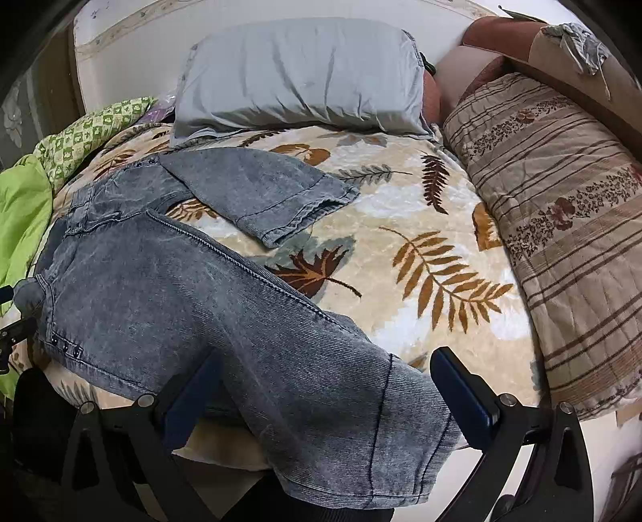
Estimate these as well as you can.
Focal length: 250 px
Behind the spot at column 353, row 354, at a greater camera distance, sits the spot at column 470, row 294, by 7.2 centimetres.
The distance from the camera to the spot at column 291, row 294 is 22.3 centimetres.
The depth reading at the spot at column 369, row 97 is 44.0 centimetres.
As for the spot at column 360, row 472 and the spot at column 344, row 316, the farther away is the spot at column 344, row 316.
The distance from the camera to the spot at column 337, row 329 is 19.8 centimetres.
